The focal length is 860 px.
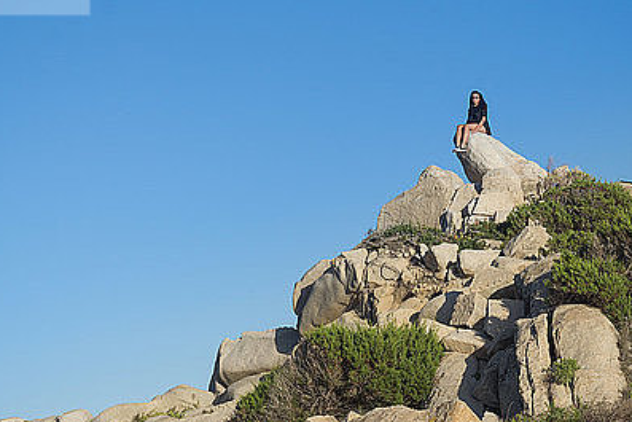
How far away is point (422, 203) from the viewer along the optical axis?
2657 centimetres

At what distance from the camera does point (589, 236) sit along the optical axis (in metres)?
15.4

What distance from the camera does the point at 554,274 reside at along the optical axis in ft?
44.4

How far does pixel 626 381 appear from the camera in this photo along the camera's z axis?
11.8 meters

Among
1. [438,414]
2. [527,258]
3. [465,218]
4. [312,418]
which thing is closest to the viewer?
[438,414]

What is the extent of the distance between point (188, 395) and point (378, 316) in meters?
6.54

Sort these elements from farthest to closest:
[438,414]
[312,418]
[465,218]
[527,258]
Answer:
[465,218] → [527,258] → [312,418] → [438,414]

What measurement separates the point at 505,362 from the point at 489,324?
2110mm

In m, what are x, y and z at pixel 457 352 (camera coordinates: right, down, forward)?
(2.50, 2.50, 15.06)

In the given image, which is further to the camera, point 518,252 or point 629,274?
point 518,252

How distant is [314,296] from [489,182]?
6964mm

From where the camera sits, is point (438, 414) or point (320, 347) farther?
point (320, 347)

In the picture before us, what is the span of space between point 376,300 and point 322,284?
1.96 metres

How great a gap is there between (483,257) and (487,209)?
4.17 metres

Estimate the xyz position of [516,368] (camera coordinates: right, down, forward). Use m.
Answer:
(3.02, 2.37, 12.83)

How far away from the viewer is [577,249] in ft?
51.7

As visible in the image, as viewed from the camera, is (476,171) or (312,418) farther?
(476,171)

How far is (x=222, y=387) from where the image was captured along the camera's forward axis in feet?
78.4

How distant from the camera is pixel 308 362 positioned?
1520 cm

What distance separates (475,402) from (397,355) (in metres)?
1.49

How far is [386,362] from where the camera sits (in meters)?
14.3

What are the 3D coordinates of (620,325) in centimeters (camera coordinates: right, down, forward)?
(460, 173, 1289)

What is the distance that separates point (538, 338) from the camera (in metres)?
12.6
